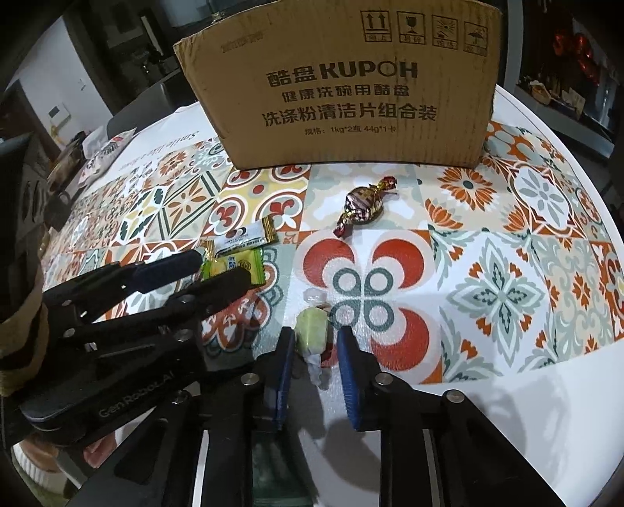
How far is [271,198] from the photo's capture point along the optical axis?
195mm

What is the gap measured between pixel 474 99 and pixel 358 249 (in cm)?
14.3

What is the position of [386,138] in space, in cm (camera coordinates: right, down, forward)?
(5.6, -10.3, 16.4)

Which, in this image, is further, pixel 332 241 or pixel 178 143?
pixel 178 143

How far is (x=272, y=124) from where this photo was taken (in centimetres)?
16.8

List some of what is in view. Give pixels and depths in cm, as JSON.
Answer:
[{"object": "brown foil candy", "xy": [362, 205], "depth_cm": 15.0}, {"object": "pale green wrapped candy", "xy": [309, 332], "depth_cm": 11.3}, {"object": "dark green packet", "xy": [272, 468], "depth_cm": 9.7}]

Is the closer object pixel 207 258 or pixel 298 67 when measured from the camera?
pixel 298 67

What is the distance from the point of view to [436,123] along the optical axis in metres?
0.139

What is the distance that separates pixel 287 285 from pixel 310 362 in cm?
5.1

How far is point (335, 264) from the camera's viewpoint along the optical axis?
0.497 ft

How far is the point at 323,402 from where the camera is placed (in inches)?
4.47

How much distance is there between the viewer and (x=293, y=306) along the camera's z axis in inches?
5.66

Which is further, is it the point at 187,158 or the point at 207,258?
the point at 187,158

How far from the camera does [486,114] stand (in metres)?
0.115

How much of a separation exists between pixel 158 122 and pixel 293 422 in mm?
782

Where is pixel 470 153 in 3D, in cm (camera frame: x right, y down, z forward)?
(12.9, -9.6, 15.4)

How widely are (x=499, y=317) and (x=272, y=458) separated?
0.506 ft

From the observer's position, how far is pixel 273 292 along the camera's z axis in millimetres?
151
